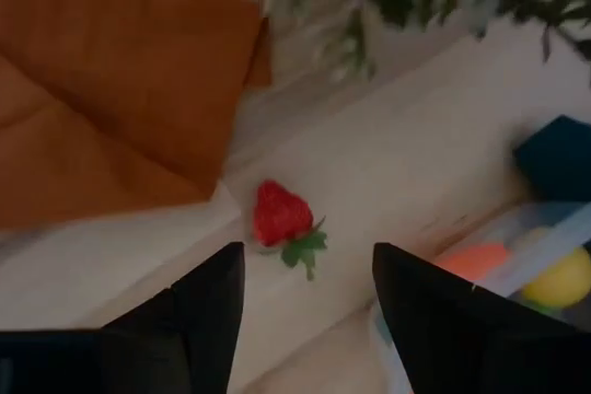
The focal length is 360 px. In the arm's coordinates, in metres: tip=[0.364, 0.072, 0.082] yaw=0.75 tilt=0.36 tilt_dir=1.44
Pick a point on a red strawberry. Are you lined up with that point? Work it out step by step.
Red strawberry: pixel (281, 211)
Spot straight below the gripper: (260, 221)
Offset right in the image ≈ 0.010 m
Offset up in the image ≈ 0.005 m
Image right, in the arm's axes = (cos(yaw), sin(yaw)) = (cos(0.75), sin(0.75)) = (0.732, 0.682)
Image up, in the arm's axes = (-sin(yaw), cos(yaw)) = (-0.682, 0.732)
Move = offset right * image right + offset up * image up = 0.010 * (0.732, 0.682) + 0.005 * (-0.682, 0.732) = (0.004, 0.010) m
New position = tip + move = (0.364, 0.072) + (0.004, 0.010) = (0.368, 0.082) m
Distance to move = sqrt(0.004^2 + 0.010^2) = 0.011 m
Lined up (within 0.02 m)? 0.011 < 0.02, so yes
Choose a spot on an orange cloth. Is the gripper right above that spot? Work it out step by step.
Orange cloth: pixel (69, 99)
Spot straight below the gripper: (260, 221)
Offset right in the image ≈ -0.083 m
Offset up in the image ≈ 0.059 m
Image right, in the arm's axes = (cos(yaw), sin(yaw)) = (cos(0.75), sin(0.75)) = (0.732, 0.682)
Image up, in the arm's axes = (-sin(yaw), cos(yaw)) = (-0.682, 0.732)
Move = offset right * image right + offset up * image up = -0.083 * (0.732, 0.682) + 0.059 * (-0.682, 0.732) = (-0.101, -0.013) m
New position = tip + move = (0.364, 0.072) + (-0.101, -0.013) = (0.263, 0.059) m
Distance to move = sqrt((-0.101)^2 + (-0.013)^2) = 0.102 m
Lined up (within 0.02 m)? 0.102 >= 0.02, so no
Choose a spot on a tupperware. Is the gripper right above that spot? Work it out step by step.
Tupperware: pixel (505, 273)
Spot straight below the gripper: (260, 221)
Offset right in the image ≈ 0.108 m
Offset up in the image ≈ -0.023 m
Image right, in the arm's axes = (cos(yaw), sin(yaw)) = (cos(0.75), sin(0.75)) = (0.732, 0.682)
Image up, in the arm's axes = (-sin(yaw), cos(yaw)) = (-0.682, 0.732)
Move = offset right * image right + offset up * image up = 0.108 * (0.732, 0.682) + (-0.023) * (-0.682, 0.732) = (0.095, 0.057) m
New position = tip + move = (0.364, 0.072) + (0.095, 0.057) = (0.459, 0.129) m
Distance to move = sqrt(0.095^2 + 0.057^2) = 0.111 m
Lined up (within 0.02 m)? 0.111 >= 0.02, so no
